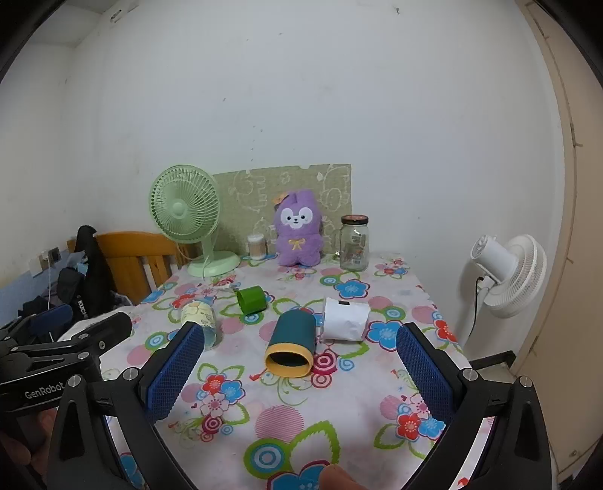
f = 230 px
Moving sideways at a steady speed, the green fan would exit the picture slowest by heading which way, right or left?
Right
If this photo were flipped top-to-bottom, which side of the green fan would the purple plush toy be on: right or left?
Right
